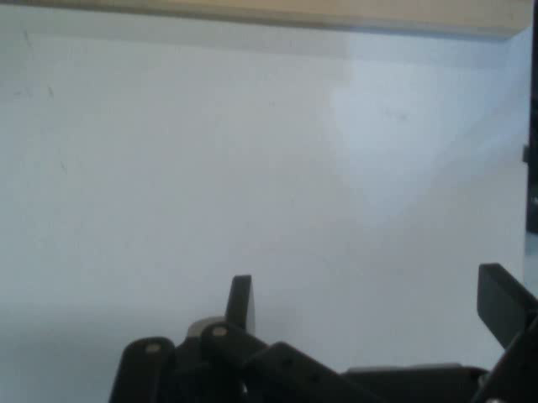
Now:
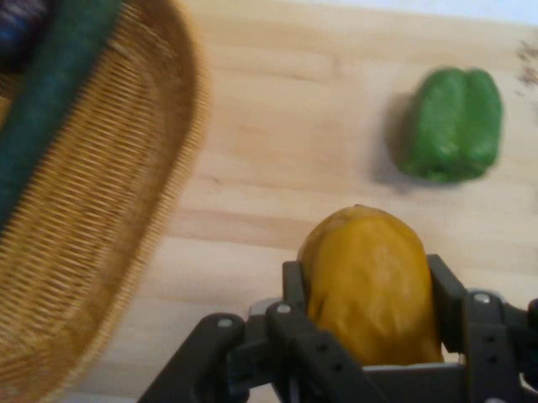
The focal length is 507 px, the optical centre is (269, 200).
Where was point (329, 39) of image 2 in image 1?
out of view
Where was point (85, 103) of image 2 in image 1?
out of view
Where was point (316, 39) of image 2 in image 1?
out of view
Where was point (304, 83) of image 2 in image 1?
out of view
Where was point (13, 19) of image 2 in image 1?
out of view
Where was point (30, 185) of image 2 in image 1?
out of view
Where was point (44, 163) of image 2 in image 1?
out of view
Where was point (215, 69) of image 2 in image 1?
out of view
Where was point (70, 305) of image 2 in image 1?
out of view
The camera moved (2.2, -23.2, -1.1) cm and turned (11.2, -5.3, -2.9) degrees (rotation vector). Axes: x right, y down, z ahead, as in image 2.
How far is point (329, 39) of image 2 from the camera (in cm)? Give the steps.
In image 1: out of view, so can't triangulate
Estimated depth ≈ 41.8 cm
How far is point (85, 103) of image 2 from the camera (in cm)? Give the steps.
In image 1: out of view, so can't triangulate
Estimated depth ≈ 40.3 cm
